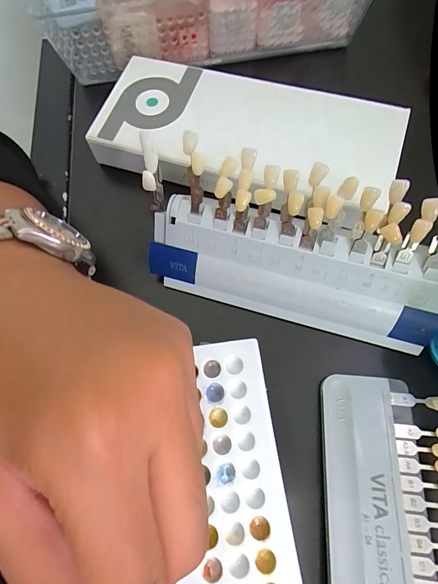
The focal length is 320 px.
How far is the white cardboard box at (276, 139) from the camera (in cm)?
23.7
